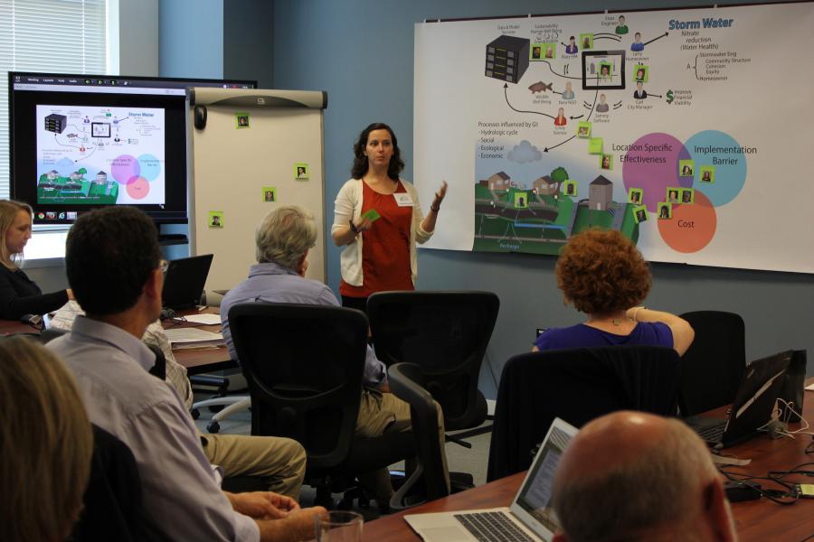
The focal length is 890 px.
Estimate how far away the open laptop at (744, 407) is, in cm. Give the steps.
Edge pixels: (699, 435), (793, 352)
Physical size ≈ 34.0 cm
Size in pixels = √((793 − 699)² + (435 − 352)²) = 125 px
Distance from the camera = focal length × physical size ÷ size in pixels = 890 × 34.0 ÷ 125 = 242.1 cm
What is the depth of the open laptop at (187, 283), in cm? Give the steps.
Edge pixels: (187, 257), (187, 310)
Physical size ≈ 25.8 cm
Size in pixels = 310 − 257 = 53 px
Distance from the camera = focal length × physical size ÷ size in pixels = 890 × 25.8 ÷ 53 = 433.2 cm
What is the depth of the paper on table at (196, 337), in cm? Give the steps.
Edge pixels: (166, 336), (222, 334)
Physical size ≈ 22.8 cm
Size in pixels = √((222 − 166)² + (336 − 334)²) = 56 px
Distance from the camera = focal length × physical size ÷ size in pixels = 890 × 22.8 ÷ 56 = 362.4 cm
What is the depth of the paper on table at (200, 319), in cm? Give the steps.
Edge pixels: (184, 319), (221, 319)
Physical size ≈ 17.2 cm
Size in pixels = 221 − 184 = 37 px
Distance from the camera = focal length × physical size ÷ size in pixels = 890 × 17.2 ÷ 37 = 413.7 cm
